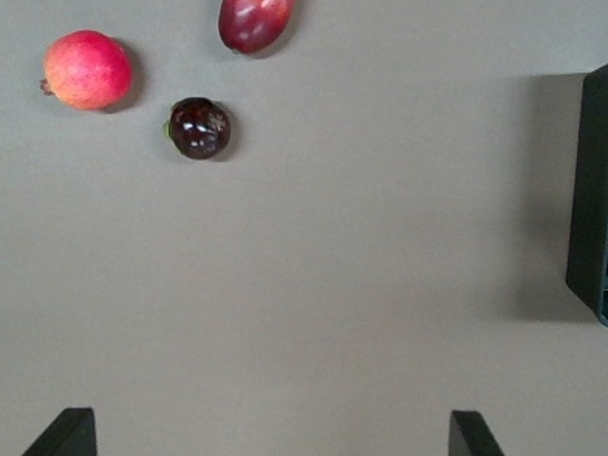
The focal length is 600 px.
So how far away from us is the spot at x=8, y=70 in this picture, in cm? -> 62.0 cm, roughly.
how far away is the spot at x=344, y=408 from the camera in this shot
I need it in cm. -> 65.0 cm.
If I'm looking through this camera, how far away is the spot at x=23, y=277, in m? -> 0.651 m or so.
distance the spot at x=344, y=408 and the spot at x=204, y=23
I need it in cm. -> Approximately 42.9 cm.
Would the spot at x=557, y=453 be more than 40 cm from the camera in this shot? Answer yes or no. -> yes
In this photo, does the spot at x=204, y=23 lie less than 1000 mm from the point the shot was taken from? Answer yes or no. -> yes
